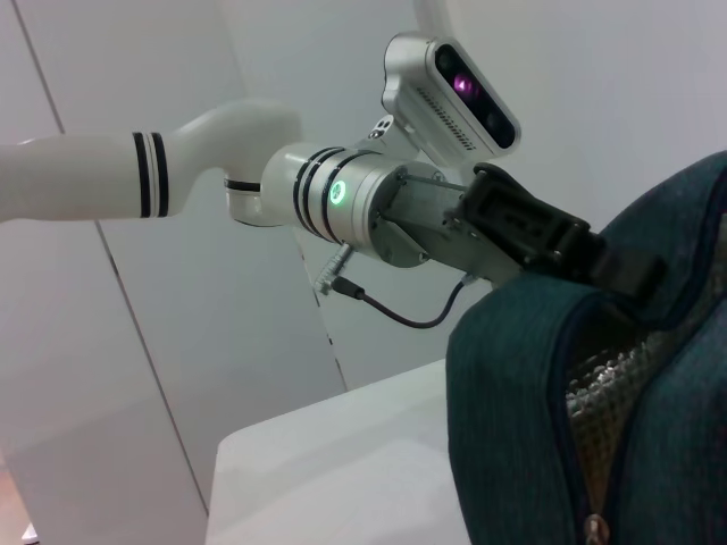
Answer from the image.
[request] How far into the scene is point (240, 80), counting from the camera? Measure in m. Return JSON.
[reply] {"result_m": 1.36}
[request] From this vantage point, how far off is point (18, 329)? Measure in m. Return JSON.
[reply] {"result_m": 1.45}
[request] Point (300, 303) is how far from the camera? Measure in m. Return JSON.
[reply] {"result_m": 1.50}
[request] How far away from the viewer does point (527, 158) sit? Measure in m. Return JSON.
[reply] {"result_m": 1.11}
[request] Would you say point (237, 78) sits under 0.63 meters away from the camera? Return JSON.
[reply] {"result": false}
